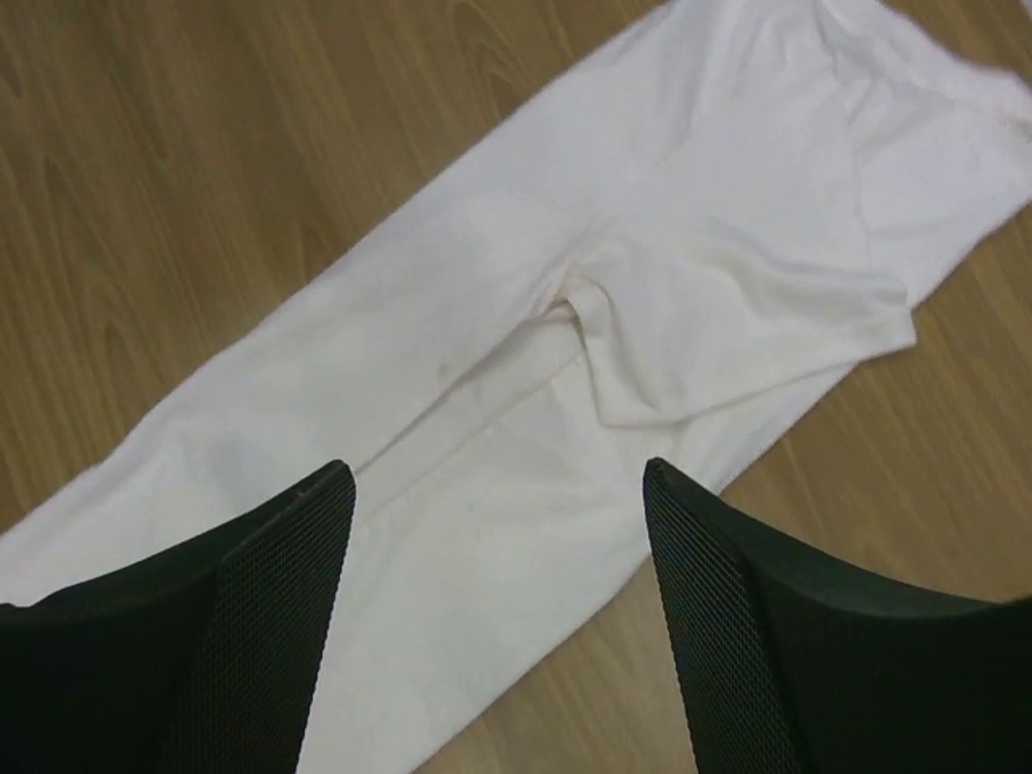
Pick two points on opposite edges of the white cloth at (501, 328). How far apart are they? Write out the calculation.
Actual size ~ 21.4 cm
Edges: (400, 210), (638, 488)
Size in pixels = sqrt((638 - 400)**2 + (488 - 210)**2) = 366 px
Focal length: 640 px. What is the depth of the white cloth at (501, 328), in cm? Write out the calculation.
Depth = focal length * actual size / size in pixels = 640 * 21.4 / 366 = 37.4 cm
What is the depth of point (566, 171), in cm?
36.7
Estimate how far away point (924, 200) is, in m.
0.35
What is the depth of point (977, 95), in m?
0.35
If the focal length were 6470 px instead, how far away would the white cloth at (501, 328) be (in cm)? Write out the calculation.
Depth = focal length * actual size / size in pixels = 6470 * 21.4 / 366 = 378.3 cm
